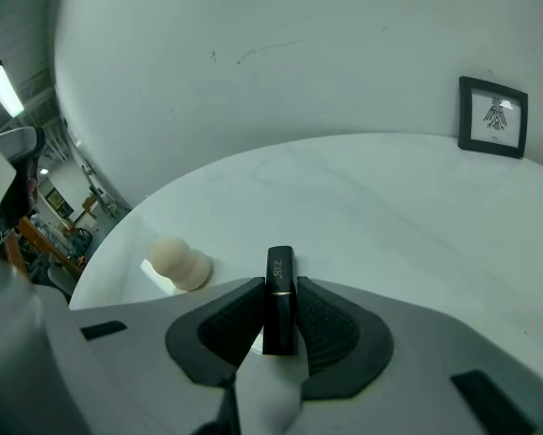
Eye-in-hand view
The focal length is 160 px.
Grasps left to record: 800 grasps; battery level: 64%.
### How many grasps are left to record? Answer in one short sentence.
There are 800 grasps left to record.

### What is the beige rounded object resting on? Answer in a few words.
On the white table.

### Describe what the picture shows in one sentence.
A gripper holds a slim black tube over a white table, with a beige rounded object and a small framed picture also on the table.

### The sponge at (182,262) is how far from the camera? Answer in metres. Return JSON.
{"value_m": 0.125}

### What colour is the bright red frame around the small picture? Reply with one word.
Black

### In this photo, does the black lipstick tube at (279,294) lie less than 0.046m from the point the shot was taken from? Return JSON.
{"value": false}

